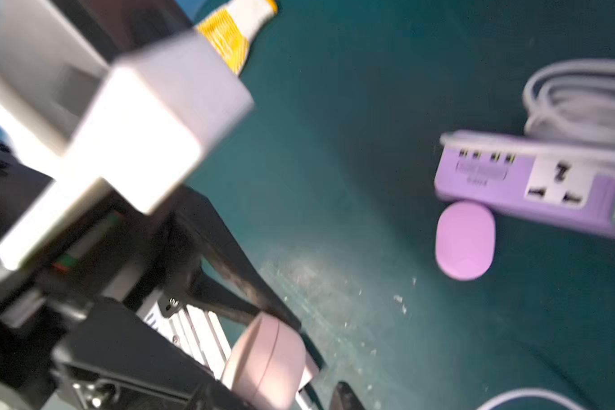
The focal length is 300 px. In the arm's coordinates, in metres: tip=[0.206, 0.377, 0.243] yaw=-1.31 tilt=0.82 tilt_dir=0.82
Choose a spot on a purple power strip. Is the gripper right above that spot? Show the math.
Purple power strip: pixel (474, 177)
Going straight down, the gripper lands at: (387, 334)
Error right in the image ~ 0.081 m
Error up in the image ~ 0.122 m
Image right, in the arm's axes = (cos(yaw), sin(yaw)) = (cos(-1.31), sin(-1.31)) = (0.258, -0.966)
Image up, in the arm's axes = (-sin(yaw), cos(yaw)) = (0.966, 0.258)
Move = error right * image right + error up * image up = 0.081 * (0.258, -0.966) + 0.122 * (0.966, 0.258) = (0.139, -0.047) m
Goal = tip + move = (0.206, 0.377) + (0.139, -0.047) = (0.345, 0.330) m
Length of the move = sqrt(0.139**2 + (-0.047)**2) = 0.147 m
Lined up (within 0.02 m)? 0.147 >= 0.02, so no
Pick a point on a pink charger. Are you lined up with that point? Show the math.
Pink charger: pixel (465, 226)
Going straight down, the gripper lands at: (387, 334)
Error right in the image ~ 0.072 m
Error up in the image ~ 0.086 m
Image right, in the arm's axes = (cos(yaw), sin(yaw)) = (cos(-1.31), sin(-1.31)) = (0.258, -0.966)
Image up, in the arm's axes = (-sin(yaw), cos(yaw)) = (0.966, 0.258)
Move = error right * image right + error up * image up = 0.072 * (0.258, -0.966) + 0.086 * (0.966, 0.258) = (0.102, -0.047) m
Goal = tip + move = (0.206, 0.377) + (0.102, -0.047) = (0.308, 0.330) m
Length of the move = sqrt(0.102**2 + (-0.047)**2) = 0.112 m
Lined up (within 0.02 m)? 0.112 >= 0.02, so no
